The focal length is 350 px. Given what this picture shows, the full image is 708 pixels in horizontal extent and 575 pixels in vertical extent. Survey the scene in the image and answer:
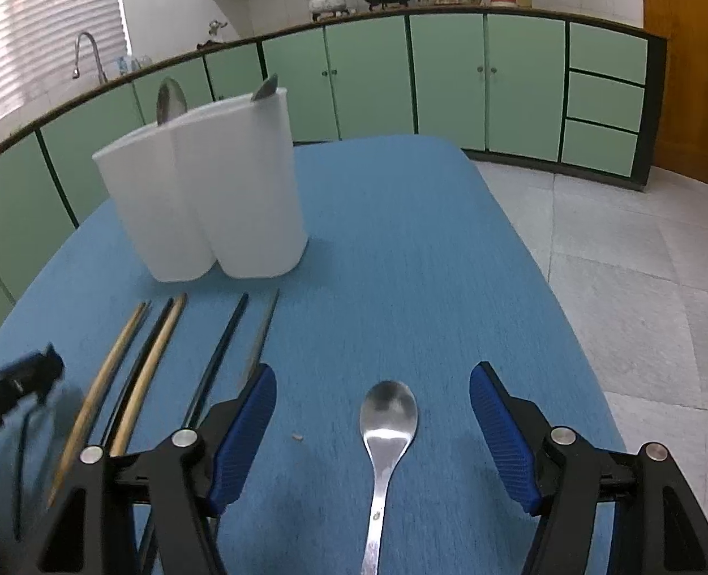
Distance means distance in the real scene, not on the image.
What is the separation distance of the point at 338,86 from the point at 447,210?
5.652 feet

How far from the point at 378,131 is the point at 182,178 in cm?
174.2

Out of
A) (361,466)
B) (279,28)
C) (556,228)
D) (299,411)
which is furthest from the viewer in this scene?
(279,28)

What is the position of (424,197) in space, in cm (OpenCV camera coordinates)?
(6.4, -8.2, 30.8)

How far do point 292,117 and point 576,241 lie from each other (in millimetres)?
1721

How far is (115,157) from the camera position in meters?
0.187

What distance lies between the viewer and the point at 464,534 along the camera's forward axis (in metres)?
0.107

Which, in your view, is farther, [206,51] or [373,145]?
[206,51]

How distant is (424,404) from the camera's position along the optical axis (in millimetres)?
158

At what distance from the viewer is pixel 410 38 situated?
131.3cm

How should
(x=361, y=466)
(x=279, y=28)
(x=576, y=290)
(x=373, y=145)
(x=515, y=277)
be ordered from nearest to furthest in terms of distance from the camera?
(x=361, y=466), (x=515, y=277), (x=373, y=145), (x=576, y=290), (x=279, y=28)

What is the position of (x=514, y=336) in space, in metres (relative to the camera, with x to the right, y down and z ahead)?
(0.089, 0.028, 0.178)

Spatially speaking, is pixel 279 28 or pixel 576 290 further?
pixel 279 28

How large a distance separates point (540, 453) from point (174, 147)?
0.234m

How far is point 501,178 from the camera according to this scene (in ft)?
4.660

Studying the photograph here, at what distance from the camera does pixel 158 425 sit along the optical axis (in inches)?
6.46

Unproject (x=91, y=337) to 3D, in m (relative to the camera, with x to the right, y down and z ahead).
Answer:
(-0.220, 0.043, 0.228)

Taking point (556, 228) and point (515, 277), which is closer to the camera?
point (515, 277)

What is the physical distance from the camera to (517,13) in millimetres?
999

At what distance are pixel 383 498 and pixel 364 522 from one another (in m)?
0.014

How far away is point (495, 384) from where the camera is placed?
0.097 m

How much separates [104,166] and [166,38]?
227.5 cm

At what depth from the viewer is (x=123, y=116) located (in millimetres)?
1139
